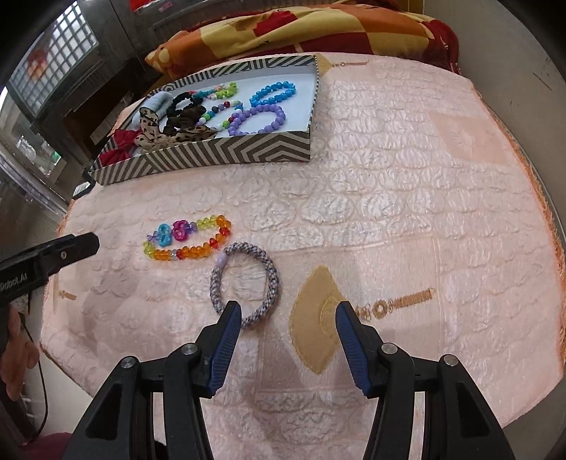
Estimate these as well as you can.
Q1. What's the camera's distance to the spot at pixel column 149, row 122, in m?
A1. 0.207

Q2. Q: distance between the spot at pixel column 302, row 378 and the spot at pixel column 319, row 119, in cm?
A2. 25.1

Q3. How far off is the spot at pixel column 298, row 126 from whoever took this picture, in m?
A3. 0.208

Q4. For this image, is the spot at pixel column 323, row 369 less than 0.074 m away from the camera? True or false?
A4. false

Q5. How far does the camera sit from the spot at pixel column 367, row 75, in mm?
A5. 249

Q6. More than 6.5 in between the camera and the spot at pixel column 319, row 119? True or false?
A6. true

